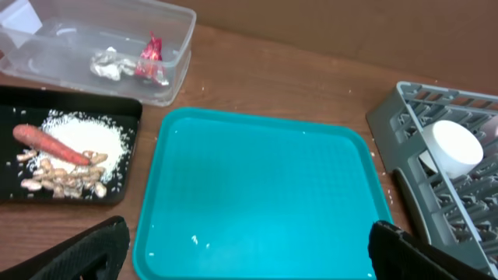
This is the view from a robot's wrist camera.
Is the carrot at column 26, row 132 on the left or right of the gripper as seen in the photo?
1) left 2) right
1

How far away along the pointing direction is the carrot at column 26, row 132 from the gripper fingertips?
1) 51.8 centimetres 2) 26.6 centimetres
2

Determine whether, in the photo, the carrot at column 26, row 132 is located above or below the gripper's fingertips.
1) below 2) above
2

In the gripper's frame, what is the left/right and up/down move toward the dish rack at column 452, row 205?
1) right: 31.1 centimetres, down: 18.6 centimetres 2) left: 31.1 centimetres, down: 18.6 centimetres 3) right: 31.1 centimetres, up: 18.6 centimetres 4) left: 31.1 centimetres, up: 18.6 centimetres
1

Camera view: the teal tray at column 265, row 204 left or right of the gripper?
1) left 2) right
2

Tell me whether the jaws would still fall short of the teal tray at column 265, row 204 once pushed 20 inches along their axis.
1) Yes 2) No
2

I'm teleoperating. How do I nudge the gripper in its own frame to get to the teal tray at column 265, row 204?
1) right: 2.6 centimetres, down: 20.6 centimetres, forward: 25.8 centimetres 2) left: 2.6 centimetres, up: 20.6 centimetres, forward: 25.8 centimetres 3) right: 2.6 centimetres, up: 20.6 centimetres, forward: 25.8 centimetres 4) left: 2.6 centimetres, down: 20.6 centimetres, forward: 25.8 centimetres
1

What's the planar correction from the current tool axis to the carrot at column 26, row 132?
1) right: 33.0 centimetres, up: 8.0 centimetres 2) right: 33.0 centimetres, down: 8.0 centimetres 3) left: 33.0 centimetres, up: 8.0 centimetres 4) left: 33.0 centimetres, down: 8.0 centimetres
4

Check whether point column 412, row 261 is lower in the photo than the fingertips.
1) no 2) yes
2

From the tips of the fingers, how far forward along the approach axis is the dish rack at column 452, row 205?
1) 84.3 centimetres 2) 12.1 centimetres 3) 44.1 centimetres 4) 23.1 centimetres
4

